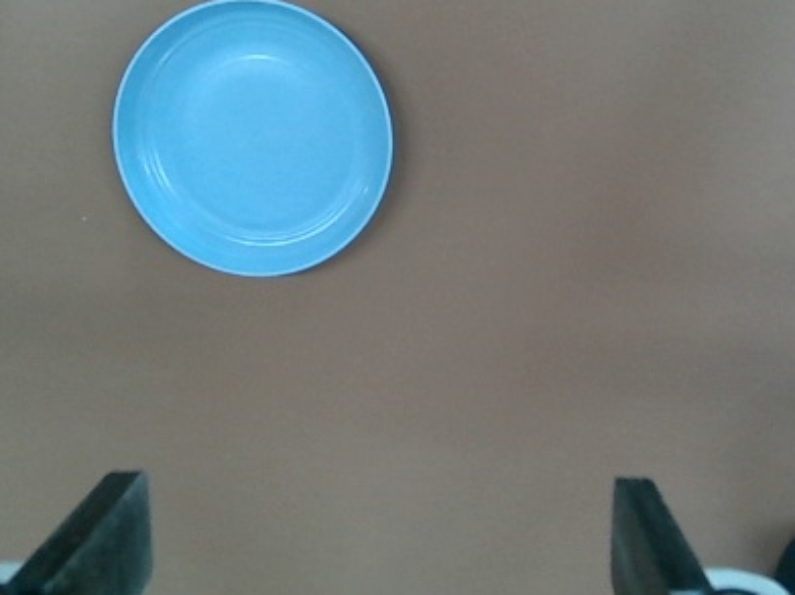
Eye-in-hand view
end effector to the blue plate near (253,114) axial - 42.4 cm
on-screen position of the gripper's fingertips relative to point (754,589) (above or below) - Above
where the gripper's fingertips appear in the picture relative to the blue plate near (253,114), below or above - Below
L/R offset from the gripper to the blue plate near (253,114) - Left 12.2 cm
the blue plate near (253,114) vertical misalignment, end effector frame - Up 8.1 cm
